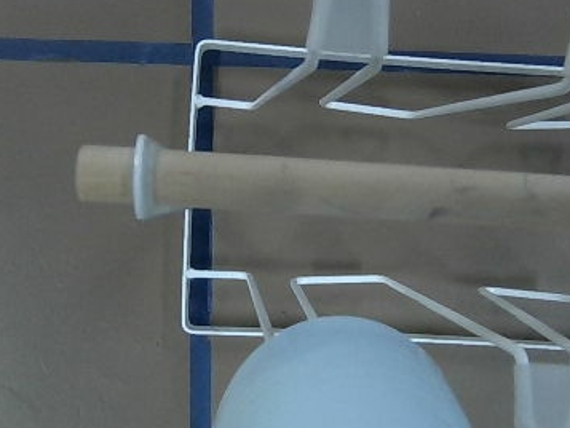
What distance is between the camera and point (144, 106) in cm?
34.6

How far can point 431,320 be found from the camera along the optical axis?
0.351 metres

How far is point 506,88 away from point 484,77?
1.2 cm

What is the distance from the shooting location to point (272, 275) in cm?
34.7

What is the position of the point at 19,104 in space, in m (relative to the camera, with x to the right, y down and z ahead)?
(-0.121, -0.050, 0.344)

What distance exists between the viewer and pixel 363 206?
0.176 metres

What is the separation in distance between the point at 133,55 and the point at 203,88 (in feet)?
0.116

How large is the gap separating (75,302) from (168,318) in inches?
1.70

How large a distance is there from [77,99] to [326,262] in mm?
137

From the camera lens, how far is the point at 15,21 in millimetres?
344

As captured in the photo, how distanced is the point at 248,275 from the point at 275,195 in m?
0.175

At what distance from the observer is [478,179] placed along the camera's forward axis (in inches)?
6.91

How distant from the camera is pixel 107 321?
346 millimetres

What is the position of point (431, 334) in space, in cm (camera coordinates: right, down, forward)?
(7.0, 5.8, 35.1)

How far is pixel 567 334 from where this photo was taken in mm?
353

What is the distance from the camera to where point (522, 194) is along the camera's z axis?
175mm

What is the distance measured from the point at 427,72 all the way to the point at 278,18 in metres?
0.074

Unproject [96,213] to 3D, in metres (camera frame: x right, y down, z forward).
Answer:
(-0.087, 0.000, 0.346)
